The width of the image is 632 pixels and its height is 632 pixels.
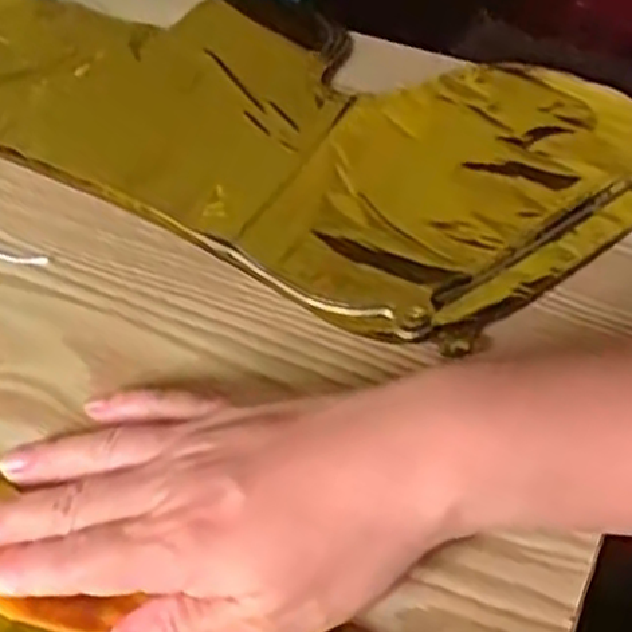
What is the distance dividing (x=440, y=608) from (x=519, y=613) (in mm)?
26

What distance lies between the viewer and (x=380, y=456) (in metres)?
0.29

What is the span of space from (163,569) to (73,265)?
0.18m

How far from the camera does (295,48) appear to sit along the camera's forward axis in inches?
22.05

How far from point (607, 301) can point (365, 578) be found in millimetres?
189

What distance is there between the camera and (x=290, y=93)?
0.53 meters

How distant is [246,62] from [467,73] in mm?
127

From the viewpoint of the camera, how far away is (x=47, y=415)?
380 mm

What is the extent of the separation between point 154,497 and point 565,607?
0.14 meters

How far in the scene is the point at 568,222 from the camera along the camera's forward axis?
1.487ft

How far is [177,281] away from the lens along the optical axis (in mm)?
430

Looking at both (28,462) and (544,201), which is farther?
(544,201)

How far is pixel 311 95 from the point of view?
519 mm

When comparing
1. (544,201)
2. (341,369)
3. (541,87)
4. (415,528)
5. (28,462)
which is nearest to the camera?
(415,528)

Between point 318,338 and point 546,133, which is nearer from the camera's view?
point 318,338

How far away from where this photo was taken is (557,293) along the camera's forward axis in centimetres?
42.4

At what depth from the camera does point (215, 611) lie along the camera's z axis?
29.6 centimetres

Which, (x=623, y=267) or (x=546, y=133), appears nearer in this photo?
(x=623, y=267)

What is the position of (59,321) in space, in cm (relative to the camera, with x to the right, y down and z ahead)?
(-11.0, 0.2, 41.2)

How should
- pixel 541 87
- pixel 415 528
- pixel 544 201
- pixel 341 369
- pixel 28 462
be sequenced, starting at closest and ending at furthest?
pixel 415 528 < pixel 28 462 < pixel 341 369 < pixel 544 201 < pixel 541 87

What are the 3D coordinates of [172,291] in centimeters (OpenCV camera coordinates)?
(-6.3, -1.1, 42.5)

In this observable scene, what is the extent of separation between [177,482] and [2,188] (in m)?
0.23

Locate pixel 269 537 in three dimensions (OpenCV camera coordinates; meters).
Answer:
(-0.014, 0.065, 0.291)
